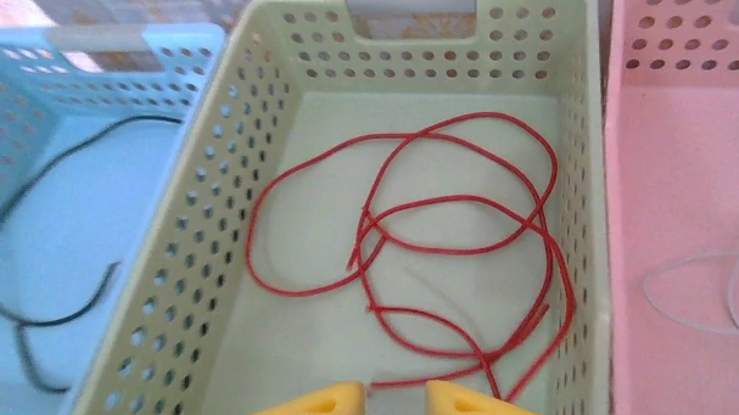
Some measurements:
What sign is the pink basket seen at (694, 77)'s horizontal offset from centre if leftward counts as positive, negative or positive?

negative

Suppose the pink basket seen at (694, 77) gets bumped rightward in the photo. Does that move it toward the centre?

no

